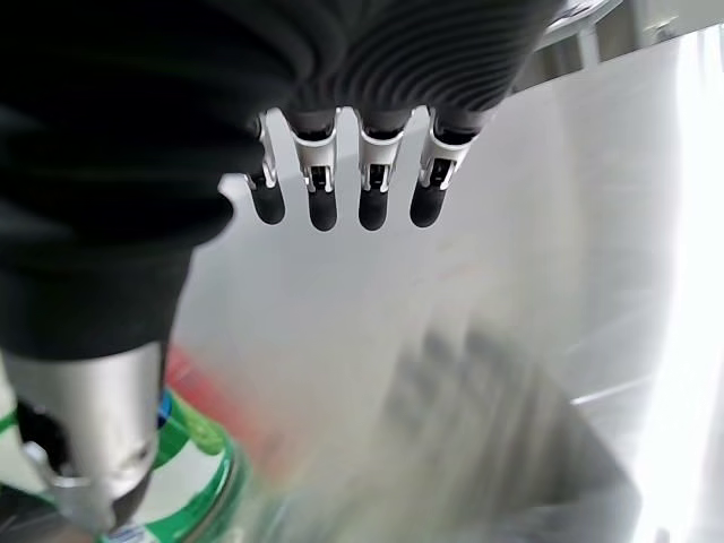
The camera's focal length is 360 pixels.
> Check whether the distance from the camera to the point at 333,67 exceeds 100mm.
No
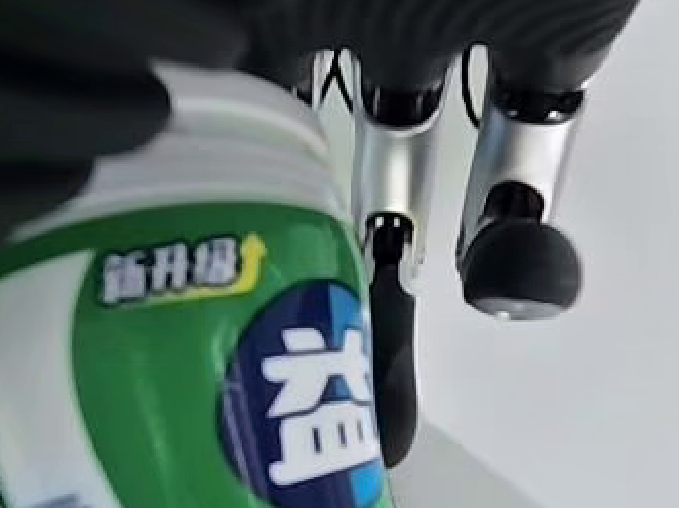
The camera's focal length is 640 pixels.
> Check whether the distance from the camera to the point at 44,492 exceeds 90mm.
No
